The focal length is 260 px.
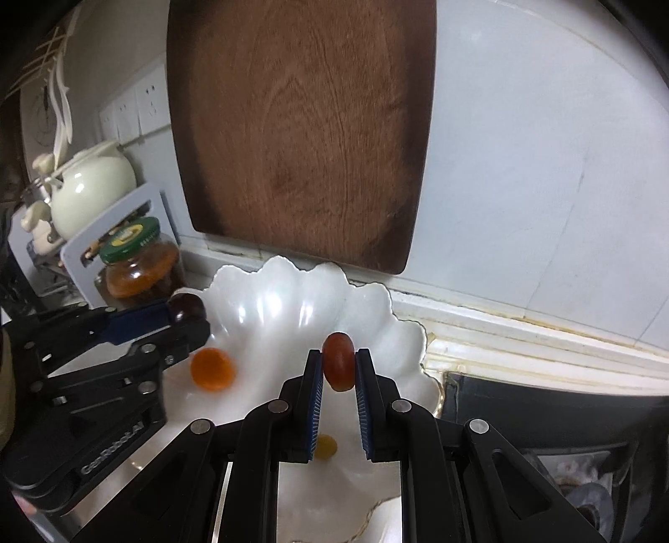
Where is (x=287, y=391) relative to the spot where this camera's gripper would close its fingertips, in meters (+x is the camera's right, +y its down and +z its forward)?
(-0.020, 0.003, -0.040)

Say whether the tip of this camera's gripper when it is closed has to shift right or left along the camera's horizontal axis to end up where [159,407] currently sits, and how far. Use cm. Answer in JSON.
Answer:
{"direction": "left", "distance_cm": 6.5}

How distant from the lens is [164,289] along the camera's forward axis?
235 millimetres

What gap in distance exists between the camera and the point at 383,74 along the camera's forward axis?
12.8cm

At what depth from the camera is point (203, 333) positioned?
0.136 meters

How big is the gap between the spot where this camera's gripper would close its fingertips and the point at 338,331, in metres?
0.153

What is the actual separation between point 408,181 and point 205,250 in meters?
0.318

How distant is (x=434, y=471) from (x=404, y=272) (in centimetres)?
23.6

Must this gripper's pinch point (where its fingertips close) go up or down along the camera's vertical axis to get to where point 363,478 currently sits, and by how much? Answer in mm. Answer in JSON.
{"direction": "down", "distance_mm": 111}

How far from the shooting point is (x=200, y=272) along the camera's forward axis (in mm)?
376

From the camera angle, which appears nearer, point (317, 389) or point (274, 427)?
point (274, 427)

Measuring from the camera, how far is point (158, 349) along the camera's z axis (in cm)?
9.5

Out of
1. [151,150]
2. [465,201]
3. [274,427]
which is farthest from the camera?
[151,150]

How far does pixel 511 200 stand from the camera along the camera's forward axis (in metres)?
0.178

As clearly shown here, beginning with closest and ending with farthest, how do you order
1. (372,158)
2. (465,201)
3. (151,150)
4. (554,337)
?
(372,158) → (465,201) → (554,337) → (151,150)

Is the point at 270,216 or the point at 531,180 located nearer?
the point at 531,180

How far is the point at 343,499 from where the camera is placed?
0.462 feet

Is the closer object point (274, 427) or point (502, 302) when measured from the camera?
point (274, 427)

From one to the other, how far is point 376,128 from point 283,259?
179 mm

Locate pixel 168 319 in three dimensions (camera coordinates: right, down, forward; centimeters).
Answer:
(-10.5, 2.1, 13.4)

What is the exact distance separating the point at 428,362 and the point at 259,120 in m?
0.295

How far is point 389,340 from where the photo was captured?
24.1 cm

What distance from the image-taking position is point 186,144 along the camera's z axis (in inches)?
8.45

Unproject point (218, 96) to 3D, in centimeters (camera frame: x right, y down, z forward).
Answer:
(-11.0, -17.5, 17.0)

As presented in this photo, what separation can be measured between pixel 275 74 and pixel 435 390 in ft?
0.901

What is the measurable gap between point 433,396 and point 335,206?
0.171 m

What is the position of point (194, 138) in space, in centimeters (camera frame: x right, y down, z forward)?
(-15.1, -15.6, 20.7)
